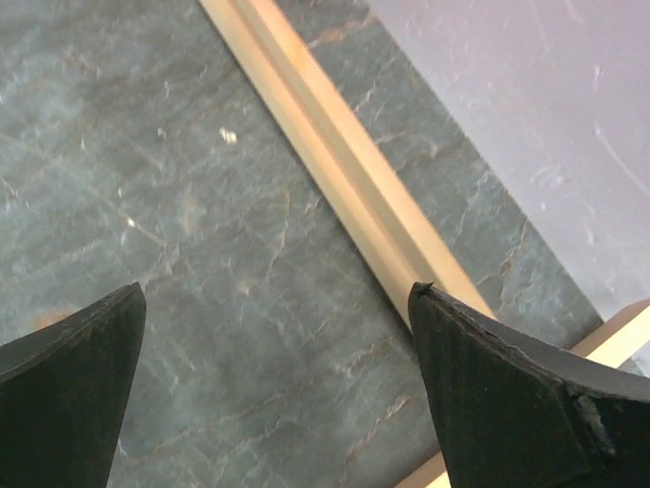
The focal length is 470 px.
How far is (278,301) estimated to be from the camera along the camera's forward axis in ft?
0.701

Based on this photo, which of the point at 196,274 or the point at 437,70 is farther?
the point at 437,70

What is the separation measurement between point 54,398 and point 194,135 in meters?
0.174

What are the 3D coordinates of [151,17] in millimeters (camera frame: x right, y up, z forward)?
(-101, 131, 261)

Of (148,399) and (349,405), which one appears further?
(349,405)

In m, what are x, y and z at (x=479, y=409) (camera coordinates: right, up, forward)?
(0.032, -0.035, 0.102)

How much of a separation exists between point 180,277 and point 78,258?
4.3 centimetres

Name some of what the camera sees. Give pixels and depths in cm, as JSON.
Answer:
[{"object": "wooden rack", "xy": [333, 154], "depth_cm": 23.7}]

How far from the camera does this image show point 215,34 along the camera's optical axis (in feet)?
0.893

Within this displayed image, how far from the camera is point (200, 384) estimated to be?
186 mm

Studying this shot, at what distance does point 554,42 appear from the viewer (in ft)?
0.907

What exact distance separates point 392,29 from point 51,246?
281mm

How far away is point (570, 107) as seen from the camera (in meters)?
0.287

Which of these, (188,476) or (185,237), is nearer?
(188,476)

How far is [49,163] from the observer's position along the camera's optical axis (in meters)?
0.202

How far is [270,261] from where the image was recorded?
0.221 m

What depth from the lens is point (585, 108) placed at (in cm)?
28.1

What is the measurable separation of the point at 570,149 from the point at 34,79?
0.998ft
